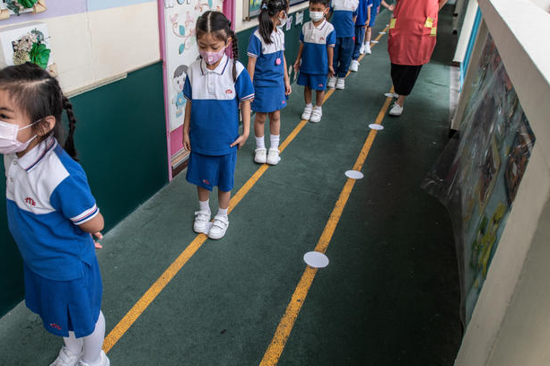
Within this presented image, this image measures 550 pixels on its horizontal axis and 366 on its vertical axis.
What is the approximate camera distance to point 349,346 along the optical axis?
2387 millimetres

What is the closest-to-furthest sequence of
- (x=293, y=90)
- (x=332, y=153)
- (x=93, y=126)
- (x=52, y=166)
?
(x=52, y=166) → (x=93, y=126) → (x=332, y=153) → (x=293, y=90)

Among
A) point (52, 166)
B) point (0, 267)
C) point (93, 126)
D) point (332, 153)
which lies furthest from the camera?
point (332, 153)

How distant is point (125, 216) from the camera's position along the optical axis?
10.5ft

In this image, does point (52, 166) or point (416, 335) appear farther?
point (416, 335)

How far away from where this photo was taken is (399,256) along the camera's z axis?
3133mm

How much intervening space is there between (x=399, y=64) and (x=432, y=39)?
431mm

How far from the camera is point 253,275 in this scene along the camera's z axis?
9.19 ft

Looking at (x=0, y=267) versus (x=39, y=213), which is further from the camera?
(x=0, y=267)

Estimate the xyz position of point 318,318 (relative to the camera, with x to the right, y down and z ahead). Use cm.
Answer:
(24, 79, 254)

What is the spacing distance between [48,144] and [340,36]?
528 centimetres

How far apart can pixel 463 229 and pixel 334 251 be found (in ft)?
3.07

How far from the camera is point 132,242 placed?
2981 millimetres

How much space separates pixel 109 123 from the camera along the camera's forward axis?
8.96ft

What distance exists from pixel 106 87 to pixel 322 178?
2.24 metres

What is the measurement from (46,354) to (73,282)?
0.79m

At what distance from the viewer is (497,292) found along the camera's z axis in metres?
1.68

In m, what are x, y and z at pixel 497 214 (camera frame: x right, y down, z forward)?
(1.15, 0.16, 2.37)

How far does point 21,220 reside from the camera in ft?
5.03

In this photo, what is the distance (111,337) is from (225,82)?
1678 millimetres

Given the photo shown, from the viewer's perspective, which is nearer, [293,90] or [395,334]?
[395,334]

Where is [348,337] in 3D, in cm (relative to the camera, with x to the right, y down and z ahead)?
(39, 86, 244)

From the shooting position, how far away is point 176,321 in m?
2.39
